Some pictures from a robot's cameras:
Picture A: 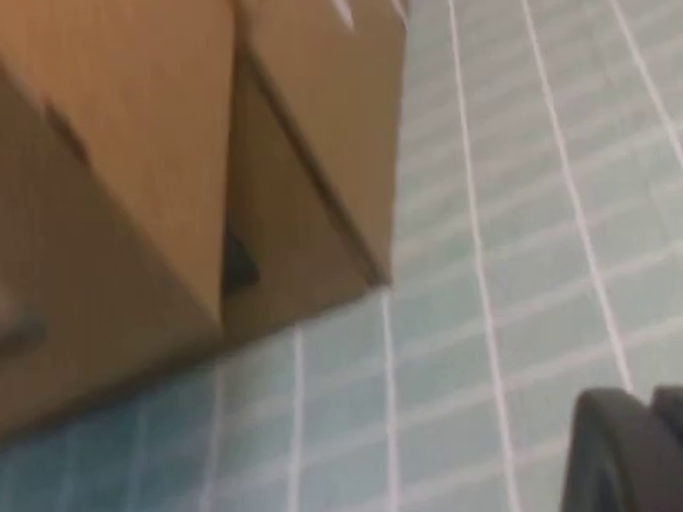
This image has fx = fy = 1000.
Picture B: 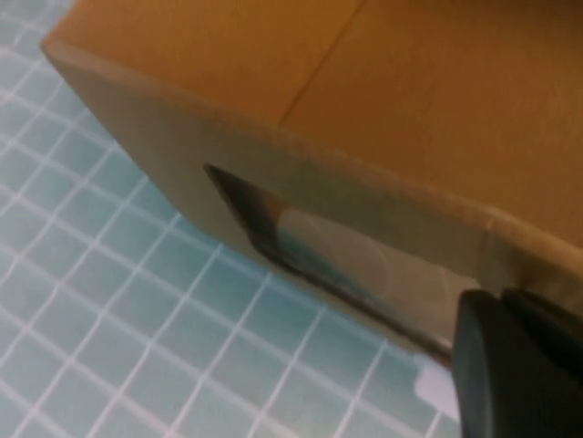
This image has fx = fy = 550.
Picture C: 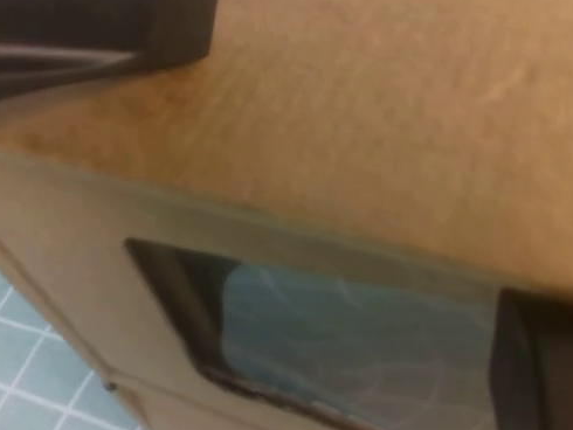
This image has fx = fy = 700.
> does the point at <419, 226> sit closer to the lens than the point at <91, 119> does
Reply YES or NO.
YES.
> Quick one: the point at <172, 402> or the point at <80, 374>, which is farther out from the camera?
point at <80, 374>
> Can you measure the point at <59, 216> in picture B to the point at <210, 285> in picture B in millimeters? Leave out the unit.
158
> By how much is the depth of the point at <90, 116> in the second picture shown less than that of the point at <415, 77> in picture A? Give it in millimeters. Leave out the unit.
142
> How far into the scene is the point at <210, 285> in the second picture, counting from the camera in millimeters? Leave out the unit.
420
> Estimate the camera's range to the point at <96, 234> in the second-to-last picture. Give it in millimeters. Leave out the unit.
461
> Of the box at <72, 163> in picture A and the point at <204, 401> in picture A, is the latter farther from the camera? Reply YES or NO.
YES.
